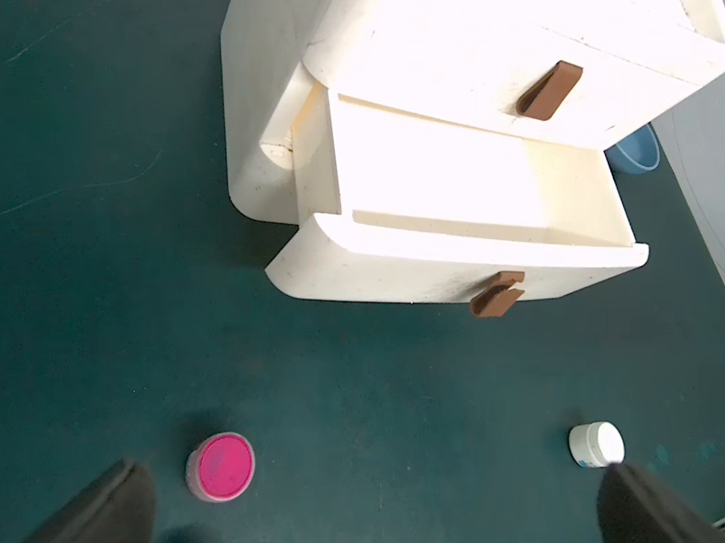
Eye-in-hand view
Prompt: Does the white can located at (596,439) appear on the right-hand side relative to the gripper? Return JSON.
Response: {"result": true}

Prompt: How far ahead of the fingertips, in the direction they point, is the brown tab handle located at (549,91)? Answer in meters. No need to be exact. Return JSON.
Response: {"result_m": 0.21}

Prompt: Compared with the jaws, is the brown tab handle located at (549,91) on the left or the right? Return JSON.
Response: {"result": "right"}

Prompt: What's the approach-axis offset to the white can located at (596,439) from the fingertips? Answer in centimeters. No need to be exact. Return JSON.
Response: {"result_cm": 22}

